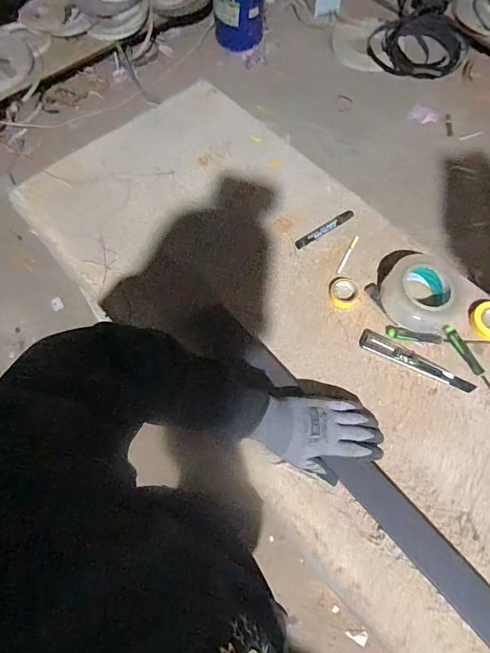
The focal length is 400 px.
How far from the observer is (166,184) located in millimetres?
810

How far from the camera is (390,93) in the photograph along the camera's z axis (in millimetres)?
2177

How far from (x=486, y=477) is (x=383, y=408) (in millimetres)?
169

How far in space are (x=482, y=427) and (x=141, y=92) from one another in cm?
241.2

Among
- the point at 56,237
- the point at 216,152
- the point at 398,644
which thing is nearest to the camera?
the point at 398,644

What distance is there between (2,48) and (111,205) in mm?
1933

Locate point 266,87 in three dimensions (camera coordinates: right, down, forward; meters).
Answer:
(0.120, -1.324, 2.231)

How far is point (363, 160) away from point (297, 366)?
1.591 m

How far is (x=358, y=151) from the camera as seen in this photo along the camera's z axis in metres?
1.927

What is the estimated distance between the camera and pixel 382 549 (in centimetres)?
54.9

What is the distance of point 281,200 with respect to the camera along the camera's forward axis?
786mm

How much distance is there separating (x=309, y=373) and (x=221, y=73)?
2.234m

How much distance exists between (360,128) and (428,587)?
196.9 cm

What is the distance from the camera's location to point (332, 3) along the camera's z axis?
2.295 m

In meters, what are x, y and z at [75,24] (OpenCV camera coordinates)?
(-0.884, -1.576, 2.100)

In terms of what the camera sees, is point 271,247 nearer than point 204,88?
Yes

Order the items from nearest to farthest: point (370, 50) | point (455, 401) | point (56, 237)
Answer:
1. point (455, 401)
2. point (56, 237)
3. point (370, 50)

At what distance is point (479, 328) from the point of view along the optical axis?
664 mm

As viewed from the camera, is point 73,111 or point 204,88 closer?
point 204,88

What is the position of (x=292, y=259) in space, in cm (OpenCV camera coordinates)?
(8.6, -12.3, 73.8)

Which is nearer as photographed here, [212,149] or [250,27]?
[212,149]

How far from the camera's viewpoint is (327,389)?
636mm

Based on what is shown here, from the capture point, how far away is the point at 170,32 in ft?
7.431
